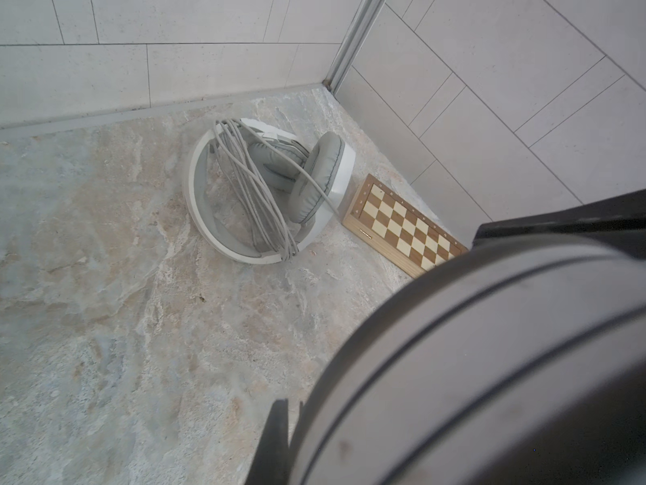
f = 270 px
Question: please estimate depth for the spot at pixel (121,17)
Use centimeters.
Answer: Approximately 31.9 cm

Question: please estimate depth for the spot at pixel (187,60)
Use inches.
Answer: Approximately 16.4 in

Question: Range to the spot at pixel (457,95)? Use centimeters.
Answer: Approximately 60.1 cm

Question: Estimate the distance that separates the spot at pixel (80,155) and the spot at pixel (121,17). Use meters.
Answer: Approximately 0.166 m

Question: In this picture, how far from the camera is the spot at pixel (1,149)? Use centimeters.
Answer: Approximately 26.9 cm

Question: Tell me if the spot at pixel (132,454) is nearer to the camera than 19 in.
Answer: Yes

